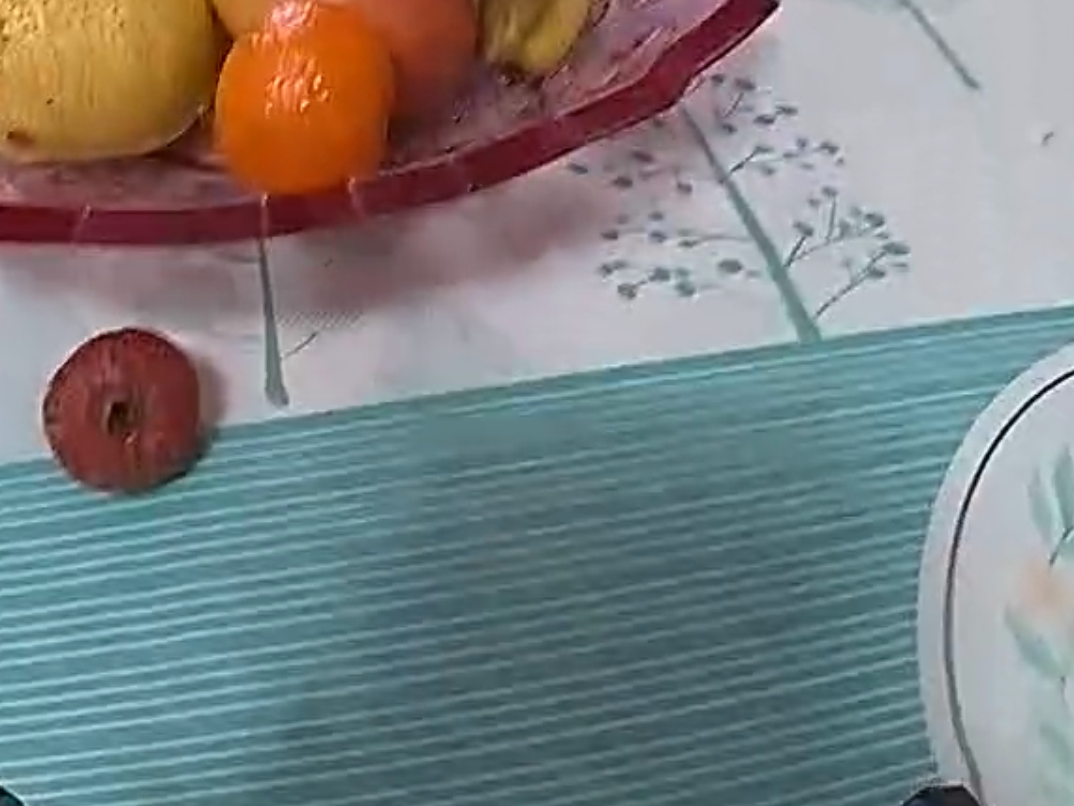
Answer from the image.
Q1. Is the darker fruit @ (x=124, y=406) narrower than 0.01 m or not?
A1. No.

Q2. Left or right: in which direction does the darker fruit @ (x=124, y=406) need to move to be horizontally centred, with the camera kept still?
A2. Right.

